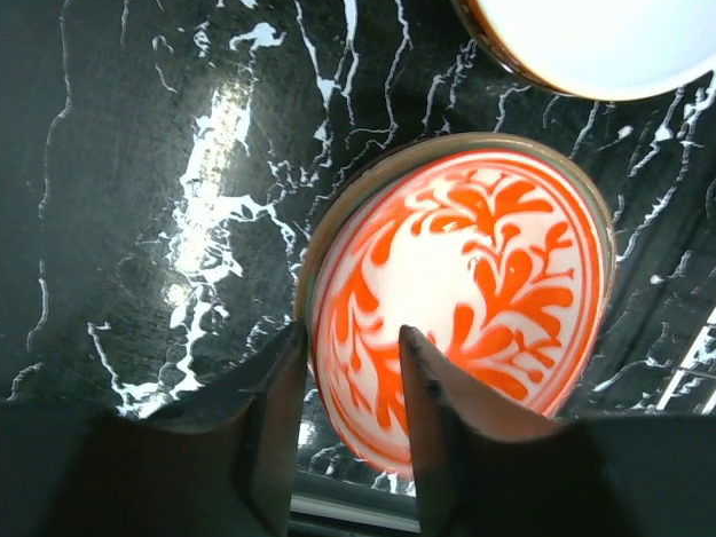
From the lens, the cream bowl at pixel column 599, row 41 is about 13.6 centimeters away.
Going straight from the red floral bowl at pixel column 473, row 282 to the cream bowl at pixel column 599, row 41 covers 8.6 centimeters.
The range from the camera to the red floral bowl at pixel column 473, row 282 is 16.4 centimeters.
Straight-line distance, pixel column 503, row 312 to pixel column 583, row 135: 11.3 centimeters.
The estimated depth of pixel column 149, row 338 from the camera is 24.1 centimeters.
